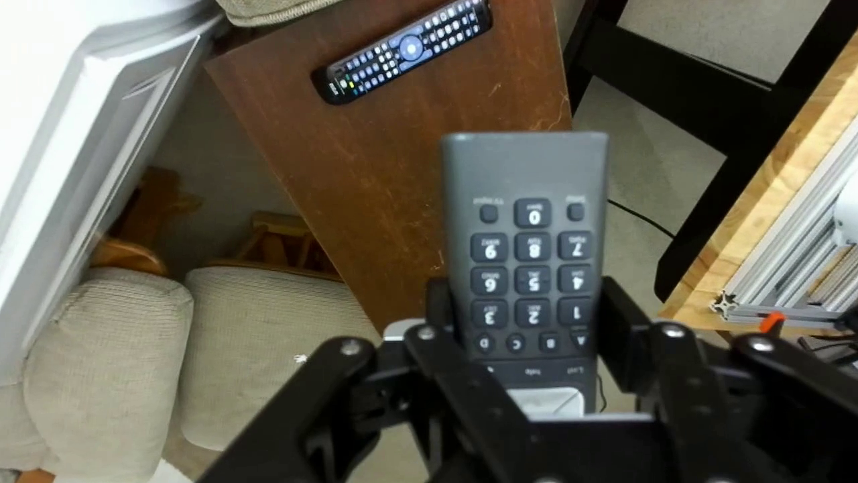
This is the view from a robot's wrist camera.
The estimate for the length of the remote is 0.078 meters.
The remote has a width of 0.046 meters.
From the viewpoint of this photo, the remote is 0.137 meters away.
